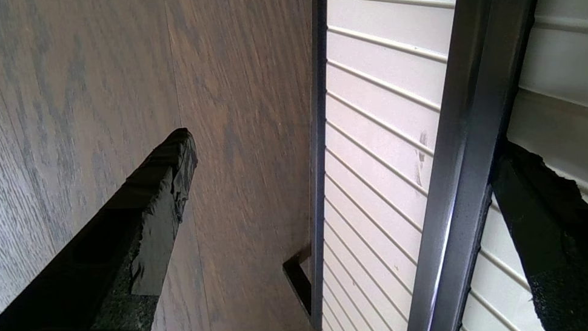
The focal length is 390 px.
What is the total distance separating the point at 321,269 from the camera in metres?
0.353

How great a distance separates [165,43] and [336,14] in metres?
0.166

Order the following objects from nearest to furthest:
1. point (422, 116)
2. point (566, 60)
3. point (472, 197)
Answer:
point (566, 60)
point (472, 197)
point (422, 116)

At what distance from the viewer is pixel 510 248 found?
136mm

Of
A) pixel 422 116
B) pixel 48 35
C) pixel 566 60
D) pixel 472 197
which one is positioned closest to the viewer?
pixel 566 60

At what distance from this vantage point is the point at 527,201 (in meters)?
0.100

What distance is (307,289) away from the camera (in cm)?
44.2

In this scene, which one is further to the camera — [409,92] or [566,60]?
[409,92]

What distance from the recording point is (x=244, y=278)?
46.8 centimetres

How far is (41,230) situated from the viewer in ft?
1.187

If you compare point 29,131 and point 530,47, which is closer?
point 530,47

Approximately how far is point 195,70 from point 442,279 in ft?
0.906

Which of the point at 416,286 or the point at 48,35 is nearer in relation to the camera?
the point at 416,286

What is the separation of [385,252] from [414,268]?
2.9cm

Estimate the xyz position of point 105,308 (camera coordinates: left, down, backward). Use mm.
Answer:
(32, 25, -67)

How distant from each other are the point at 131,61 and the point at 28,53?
0.239ft

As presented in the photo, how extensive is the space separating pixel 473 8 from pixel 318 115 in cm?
17.5

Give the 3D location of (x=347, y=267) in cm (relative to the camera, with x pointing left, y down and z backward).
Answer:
(-4.0, 7.6, -28.9)

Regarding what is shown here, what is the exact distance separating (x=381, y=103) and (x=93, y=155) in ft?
0.878

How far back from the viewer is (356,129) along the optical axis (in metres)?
0.240

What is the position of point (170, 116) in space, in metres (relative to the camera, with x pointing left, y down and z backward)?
(0.113, -0.044, -0.361)

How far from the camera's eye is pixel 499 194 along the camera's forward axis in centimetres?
11.8

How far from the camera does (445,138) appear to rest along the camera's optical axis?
0.146 meters
